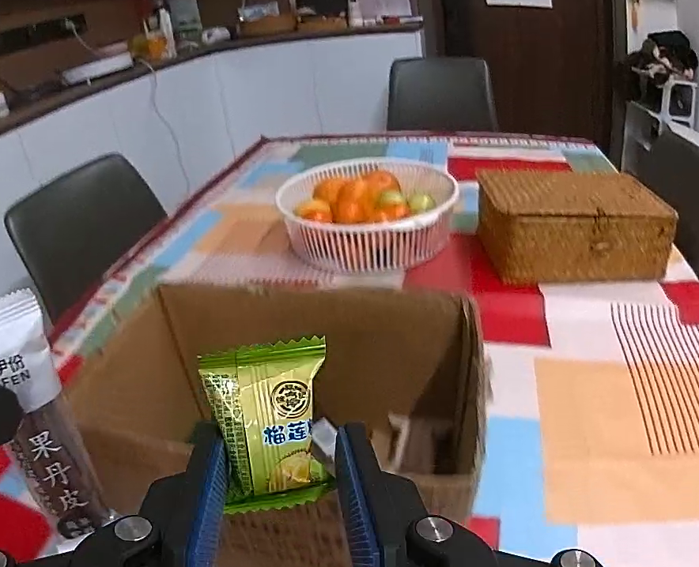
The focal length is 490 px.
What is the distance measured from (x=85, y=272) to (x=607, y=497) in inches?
36.93

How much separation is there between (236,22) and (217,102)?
19.85 inches

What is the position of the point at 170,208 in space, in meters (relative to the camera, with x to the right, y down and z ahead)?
(-0.637, -0.278, 1.658)

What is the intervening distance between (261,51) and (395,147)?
115.1 centimetres

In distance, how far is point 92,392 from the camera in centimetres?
26.8

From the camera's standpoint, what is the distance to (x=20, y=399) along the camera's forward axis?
115 millimetres

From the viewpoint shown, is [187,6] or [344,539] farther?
[187,6]

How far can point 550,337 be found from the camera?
48.6 centimetres

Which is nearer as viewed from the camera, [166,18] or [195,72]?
[166,18]

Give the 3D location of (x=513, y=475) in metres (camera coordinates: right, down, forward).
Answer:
(0.134, 0.149, 0.350)

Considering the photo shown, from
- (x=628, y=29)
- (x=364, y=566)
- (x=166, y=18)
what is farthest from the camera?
(x=628, y=29)

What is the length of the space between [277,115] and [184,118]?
1.518 ft

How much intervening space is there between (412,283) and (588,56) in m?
2.146

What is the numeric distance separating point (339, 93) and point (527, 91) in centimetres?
98.9

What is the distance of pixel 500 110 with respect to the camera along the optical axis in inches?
90.20

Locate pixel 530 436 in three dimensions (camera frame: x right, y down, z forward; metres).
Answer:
(0.157, 0.126, 0.381)

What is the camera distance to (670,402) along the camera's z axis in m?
0.386

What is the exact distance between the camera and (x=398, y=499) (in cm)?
8.7

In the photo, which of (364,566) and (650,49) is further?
(650,49)

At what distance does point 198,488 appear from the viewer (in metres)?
0.085

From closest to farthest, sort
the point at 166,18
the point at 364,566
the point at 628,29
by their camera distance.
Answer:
the point at 364,566 → the point at 166,18 → the point at 628,29

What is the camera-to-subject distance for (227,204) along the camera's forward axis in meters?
0.868

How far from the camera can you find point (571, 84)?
2129 mm
